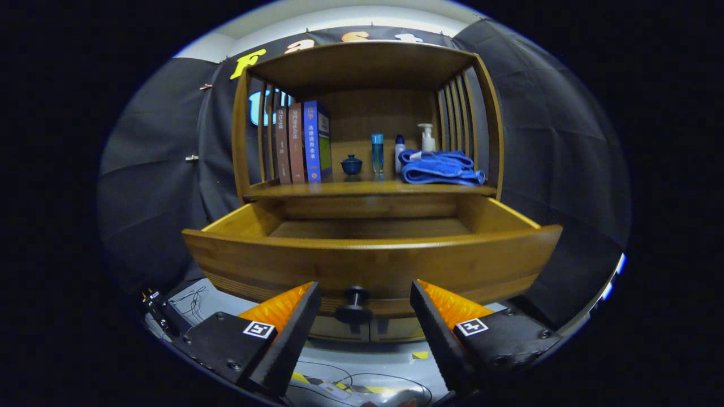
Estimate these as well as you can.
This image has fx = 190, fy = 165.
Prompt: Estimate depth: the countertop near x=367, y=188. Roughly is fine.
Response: 36 cm

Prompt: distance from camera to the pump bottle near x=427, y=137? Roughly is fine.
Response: 54 cm

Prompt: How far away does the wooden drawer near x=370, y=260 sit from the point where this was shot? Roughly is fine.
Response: 17 cm

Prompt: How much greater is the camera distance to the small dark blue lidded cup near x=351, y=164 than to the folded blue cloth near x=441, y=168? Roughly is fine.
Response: 21 cm

